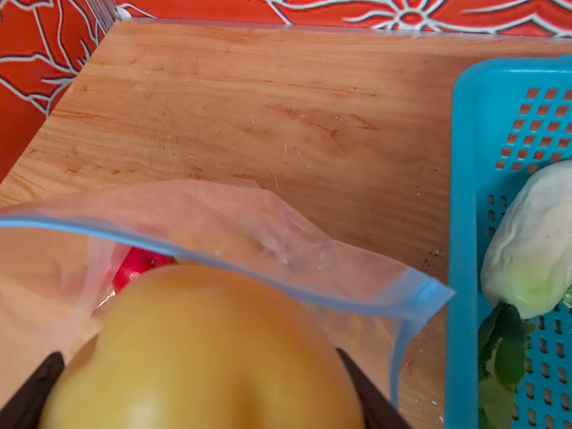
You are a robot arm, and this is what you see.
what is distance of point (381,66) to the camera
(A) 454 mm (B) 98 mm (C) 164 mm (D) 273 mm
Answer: A
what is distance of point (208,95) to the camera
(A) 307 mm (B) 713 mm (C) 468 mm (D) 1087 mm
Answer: C
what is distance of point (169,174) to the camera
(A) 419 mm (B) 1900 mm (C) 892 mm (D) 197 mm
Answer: A
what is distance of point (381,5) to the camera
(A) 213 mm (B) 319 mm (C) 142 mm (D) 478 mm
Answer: D
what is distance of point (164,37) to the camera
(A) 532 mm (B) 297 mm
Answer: A
